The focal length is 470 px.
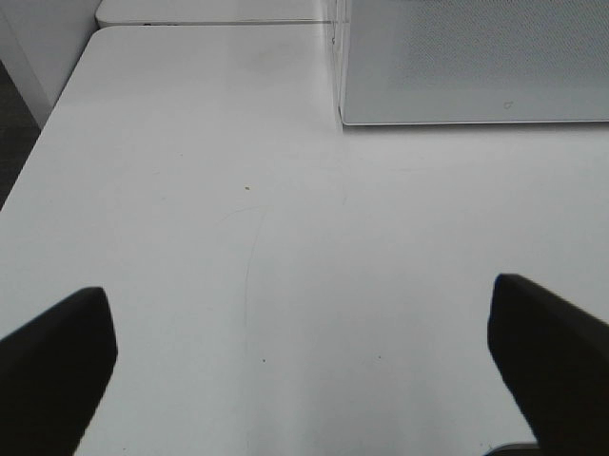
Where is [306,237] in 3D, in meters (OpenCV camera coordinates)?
(0.004, 0.028, 0.443)

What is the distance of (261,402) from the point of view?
1.132 ft

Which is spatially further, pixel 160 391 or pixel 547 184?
pixel 547 184

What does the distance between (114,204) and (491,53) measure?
39.8 cm

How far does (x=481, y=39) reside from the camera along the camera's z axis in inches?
17.46

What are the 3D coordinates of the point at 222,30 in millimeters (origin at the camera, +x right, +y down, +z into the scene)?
(-118, -259, 691)

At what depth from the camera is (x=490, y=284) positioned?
0.406 m

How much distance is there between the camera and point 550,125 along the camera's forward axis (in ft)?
1.771

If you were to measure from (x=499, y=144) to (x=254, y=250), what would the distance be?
11.66 inches

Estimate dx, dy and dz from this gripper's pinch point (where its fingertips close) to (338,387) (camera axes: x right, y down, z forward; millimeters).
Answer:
(27, 102, 231)

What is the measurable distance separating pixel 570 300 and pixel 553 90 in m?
0.224

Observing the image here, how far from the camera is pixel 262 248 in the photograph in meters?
0.435

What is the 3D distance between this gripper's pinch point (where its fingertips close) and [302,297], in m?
0.284

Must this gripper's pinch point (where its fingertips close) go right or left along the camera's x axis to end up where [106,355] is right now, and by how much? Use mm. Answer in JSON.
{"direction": "left", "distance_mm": 48}

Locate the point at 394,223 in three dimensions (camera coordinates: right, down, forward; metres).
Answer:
(0.088, 0.016, 0.451)

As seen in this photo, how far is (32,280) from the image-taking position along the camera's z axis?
415mm

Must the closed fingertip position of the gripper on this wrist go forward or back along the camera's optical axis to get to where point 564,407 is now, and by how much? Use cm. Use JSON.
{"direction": "back", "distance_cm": 2.8}

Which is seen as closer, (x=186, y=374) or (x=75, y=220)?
(x=186, y=374)

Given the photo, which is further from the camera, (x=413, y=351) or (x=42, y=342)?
(x=413, y=351)

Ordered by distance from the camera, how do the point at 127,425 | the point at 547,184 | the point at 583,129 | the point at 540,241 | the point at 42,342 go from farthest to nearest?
the point at 583,129
the point at 547,184
the point at 540,241
the point at 127,425
the point at 42,342

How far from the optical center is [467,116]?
51.6cm

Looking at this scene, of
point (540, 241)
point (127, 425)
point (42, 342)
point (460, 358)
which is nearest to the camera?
point (42, 342)

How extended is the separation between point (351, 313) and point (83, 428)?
300mm

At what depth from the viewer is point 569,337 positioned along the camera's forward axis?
3.55 inches

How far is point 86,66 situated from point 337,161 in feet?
1.234

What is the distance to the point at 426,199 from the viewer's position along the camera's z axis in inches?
18.55
